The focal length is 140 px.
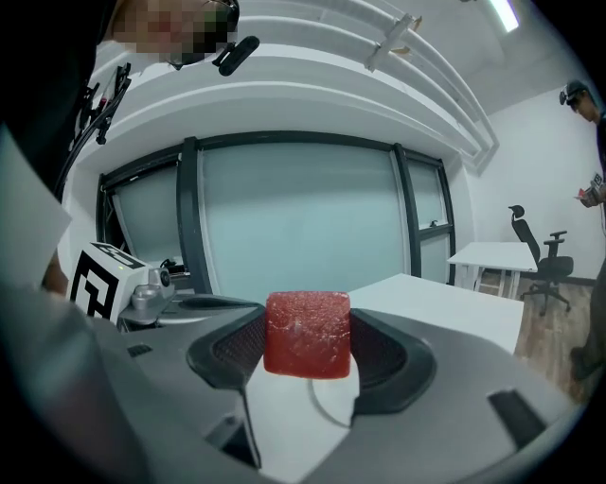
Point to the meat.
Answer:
(305, 334)

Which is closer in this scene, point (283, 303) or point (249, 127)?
point (283, 303)

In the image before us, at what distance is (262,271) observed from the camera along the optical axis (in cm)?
88.6

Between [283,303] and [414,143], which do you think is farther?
[414,143]

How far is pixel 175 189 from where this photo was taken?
0.725 metres

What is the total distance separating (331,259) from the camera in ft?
3.303

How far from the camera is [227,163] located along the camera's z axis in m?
0.808

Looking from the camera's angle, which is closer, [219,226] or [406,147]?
[219,226]

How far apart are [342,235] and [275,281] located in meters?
0.567

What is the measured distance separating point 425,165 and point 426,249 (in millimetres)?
996

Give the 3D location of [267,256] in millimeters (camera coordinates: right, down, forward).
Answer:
(-244, 99, 892)

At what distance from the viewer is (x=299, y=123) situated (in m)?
0.785

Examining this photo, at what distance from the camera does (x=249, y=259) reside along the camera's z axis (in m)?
0.864

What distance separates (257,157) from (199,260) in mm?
744

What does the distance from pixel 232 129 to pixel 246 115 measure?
0.154m

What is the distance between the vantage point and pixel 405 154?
1095 millimetres

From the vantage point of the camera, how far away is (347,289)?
104.9 cm

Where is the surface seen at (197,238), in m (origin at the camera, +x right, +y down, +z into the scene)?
(-0.621, -0.014, 0.708)
